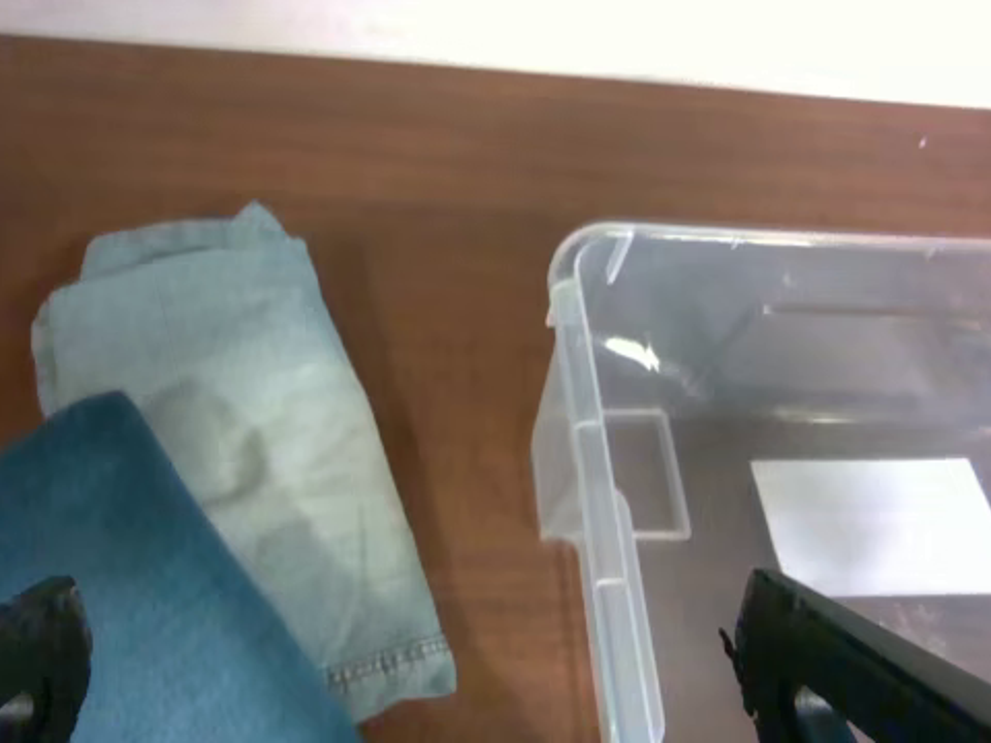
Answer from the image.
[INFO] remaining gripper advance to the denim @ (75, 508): 11.8 centimeters.
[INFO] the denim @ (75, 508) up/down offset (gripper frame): 7.3 centimeters down.
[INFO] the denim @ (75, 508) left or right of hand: Left.
